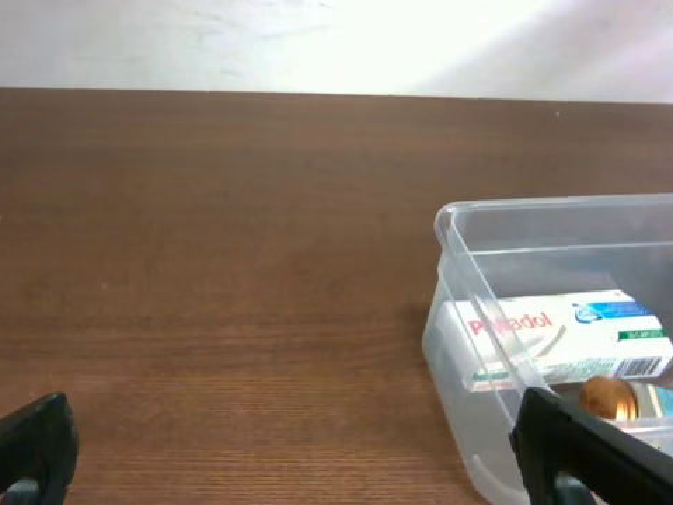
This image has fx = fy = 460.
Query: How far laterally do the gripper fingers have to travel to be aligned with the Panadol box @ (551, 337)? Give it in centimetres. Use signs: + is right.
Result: 14
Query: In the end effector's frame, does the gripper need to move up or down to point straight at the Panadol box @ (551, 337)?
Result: down
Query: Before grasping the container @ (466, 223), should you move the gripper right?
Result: Yep
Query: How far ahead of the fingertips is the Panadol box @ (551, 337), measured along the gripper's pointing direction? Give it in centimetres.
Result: 14
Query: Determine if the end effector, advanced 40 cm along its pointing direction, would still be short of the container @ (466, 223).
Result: Nope
